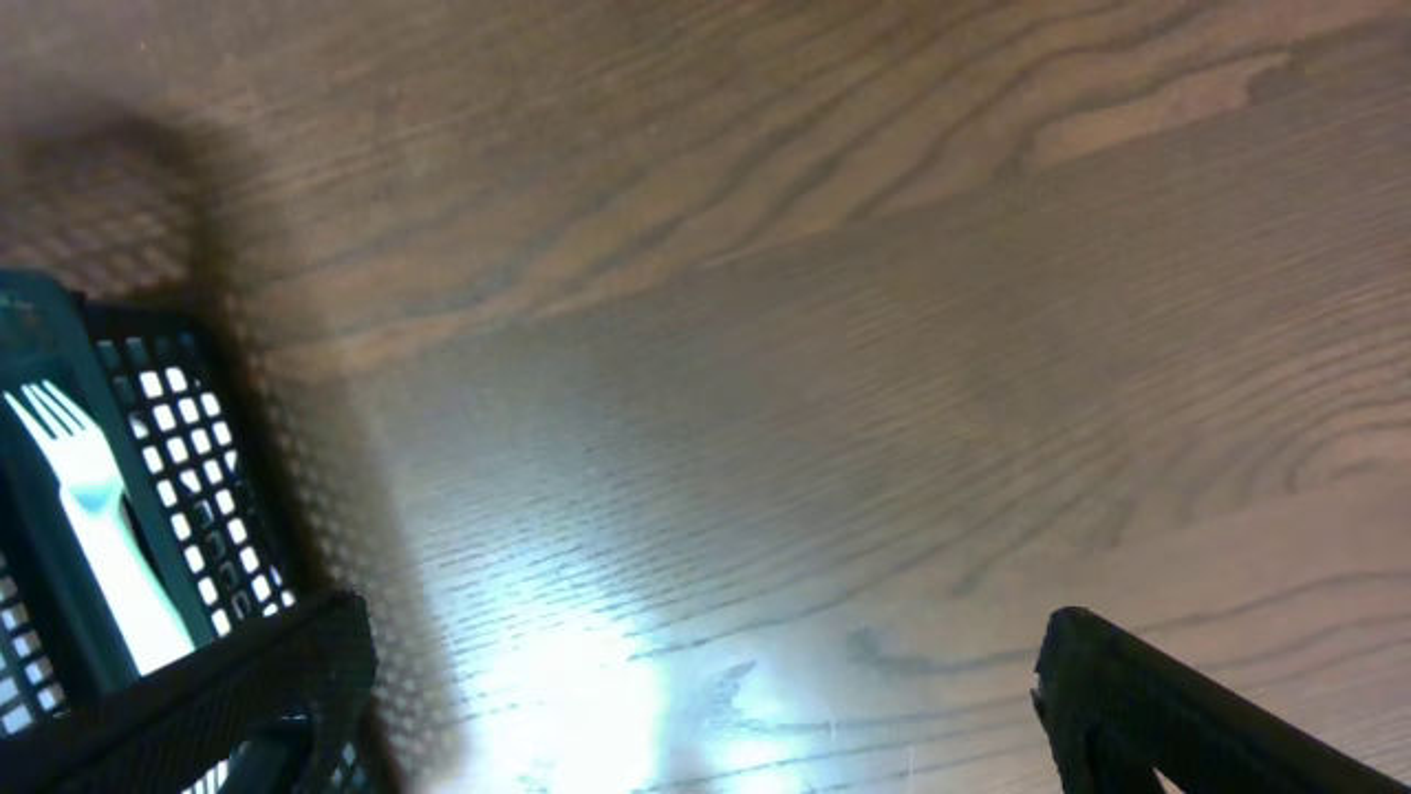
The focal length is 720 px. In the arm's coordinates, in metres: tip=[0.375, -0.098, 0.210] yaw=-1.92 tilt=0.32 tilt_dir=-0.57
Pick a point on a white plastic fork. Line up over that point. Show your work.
White plastic fork: pixel (71, 440)
Where the gripper would land: (664, 416)
Gap right in the picture ≈ -0.238 m
Gap up in the picture ≈ -0.006 m
Picture right, in the arm's axes = (cos(yaw), sin(yaw)) = (cos(-1.92), sin(-1.92)) = (-0.342, -0.940)
Picture up, in the arm's axes = (-sin(yaw), cos(yaw)) = (0.940, -0.342)
Move = gap right × picture right + gap up × picture up = -0.238 × (-0.342, -0.940) + (-0.006) × (0.940, -0.342) = (0.076, 0.226) m
New position = tip + move = (0.375, -0.098) + (0.076, 0.226) = (0.451, 0.128) m
Length of the move = √(0.076² + 0.226²) = 0.238 m
Lined up before the move (within 0.02 m)? 0.238 ≥ 0.02, so no
